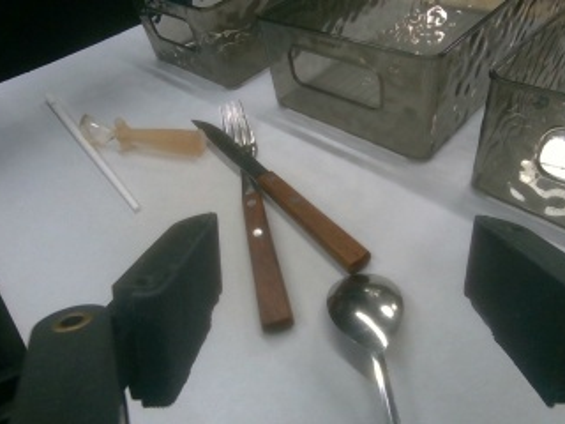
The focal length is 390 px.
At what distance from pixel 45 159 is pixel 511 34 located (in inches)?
15.23

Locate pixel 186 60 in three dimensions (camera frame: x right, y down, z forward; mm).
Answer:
(-99, -157, 406)

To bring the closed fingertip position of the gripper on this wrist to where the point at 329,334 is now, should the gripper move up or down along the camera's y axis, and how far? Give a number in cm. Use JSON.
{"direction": "down", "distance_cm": 5.4}

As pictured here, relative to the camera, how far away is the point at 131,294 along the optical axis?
0.067 m

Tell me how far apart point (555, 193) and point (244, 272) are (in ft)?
0.571

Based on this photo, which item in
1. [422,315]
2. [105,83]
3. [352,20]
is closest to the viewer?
[422,315]

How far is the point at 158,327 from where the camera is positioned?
68 mm

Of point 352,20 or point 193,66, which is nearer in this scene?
point 352,20

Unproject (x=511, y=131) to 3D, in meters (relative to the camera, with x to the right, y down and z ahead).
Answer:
(0.118, -0.042, 0.190)

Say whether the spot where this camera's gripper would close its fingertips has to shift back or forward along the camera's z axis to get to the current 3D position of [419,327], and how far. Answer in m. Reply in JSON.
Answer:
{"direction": "forward", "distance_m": 0.070}

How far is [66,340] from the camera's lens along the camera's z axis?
0.205 ft

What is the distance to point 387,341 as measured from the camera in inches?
6.72

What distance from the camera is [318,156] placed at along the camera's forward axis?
11.18 inches

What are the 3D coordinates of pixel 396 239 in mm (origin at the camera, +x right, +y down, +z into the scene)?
(66, 16, 219)

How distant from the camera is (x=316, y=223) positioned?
0.225 metres

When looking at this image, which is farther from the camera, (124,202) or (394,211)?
(124,202)

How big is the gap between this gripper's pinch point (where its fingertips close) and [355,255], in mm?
97

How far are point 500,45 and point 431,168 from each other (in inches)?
3.96

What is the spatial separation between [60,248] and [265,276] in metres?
0.151

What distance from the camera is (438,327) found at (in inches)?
7.06

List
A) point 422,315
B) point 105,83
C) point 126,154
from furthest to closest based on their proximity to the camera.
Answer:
point 105,83 > point 126,154 > point 422,315

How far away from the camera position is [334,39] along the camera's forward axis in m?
0.243

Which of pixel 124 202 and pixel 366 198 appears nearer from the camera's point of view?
pixel 366 198

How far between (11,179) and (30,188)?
29 millimetres

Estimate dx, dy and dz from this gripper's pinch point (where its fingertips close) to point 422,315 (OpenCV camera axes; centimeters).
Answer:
(5.3, 4.4, 7.3)

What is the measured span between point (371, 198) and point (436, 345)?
0.101 meters

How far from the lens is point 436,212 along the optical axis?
22.7 centimetres
